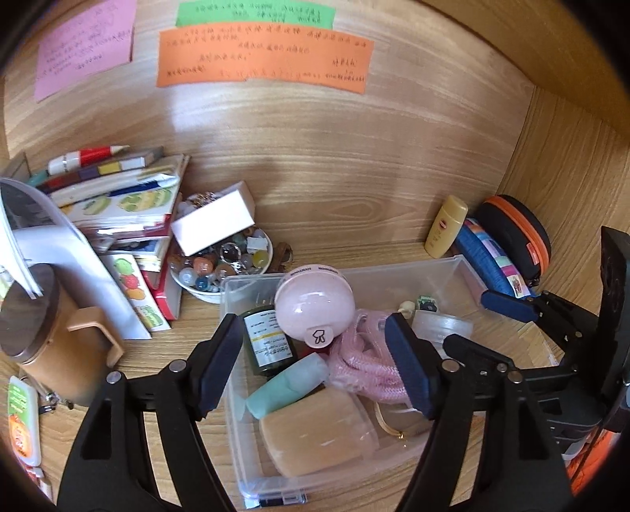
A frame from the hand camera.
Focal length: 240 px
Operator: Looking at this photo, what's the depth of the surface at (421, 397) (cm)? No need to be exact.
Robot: Estimated at 7 cm.
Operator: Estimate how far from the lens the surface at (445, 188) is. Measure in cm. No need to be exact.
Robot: Depth: 32 cm.
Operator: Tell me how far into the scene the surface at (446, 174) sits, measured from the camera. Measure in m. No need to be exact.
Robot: I'd say 0.31 m.
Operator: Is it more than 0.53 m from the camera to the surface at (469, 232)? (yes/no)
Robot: No
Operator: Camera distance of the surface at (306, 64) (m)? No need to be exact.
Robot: That's 0.18 m.
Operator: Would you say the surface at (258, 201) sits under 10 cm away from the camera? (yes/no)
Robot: No
